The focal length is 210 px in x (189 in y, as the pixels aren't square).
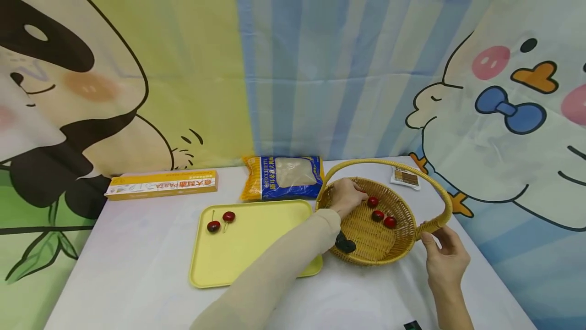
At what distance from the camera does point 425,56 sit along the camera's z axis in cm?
53.8

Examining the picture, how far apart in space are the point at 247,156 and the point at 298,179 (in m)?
0.193

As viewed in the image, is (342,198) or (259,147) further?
(259,147)

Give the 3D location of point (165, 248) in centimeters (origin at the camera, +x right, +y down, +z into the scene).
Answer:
(-30.8, 22.0, 50.9)

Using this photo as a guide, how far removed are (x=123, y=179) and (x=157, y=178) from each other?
0.304 ft

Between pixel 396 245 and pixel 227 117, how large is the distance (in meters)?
0.581

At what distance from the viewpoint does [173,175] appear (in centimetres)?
62.4

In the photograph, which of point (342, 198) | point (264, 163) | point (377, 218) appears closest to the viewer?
point (342, 198)

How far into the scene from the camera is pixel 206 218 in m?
0.570

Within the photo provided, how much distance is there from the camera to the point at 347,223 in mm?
591

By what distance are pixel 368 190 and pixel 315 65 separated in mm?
394

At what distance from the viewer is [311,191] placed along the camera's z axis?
0.630 meters

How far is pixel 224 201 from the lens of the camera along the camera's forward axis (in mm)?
605

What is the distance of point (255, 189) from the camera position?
1.984 feet

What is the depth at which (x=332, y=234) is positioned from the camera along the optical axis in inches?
16.35

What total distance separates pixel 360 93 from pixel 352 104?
0.037 meters

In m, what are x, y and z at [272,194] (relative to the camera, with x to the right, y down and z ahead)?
(-0.065, 0.093, 0.615)

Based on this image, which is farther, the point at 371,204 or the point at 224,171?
the point at 224,171

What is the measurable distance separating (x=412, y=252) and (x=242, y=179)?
536 mm

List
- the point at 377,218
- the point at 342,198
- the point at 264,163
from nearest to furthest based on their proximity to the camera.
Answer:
the point at 342,198 → the point at 377,218 → the point at 264,163

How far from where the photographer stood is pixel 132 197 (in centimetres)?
58.6

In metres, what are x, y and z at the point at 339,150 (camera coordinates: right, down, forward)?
(0.152, -0.056, 0.743)
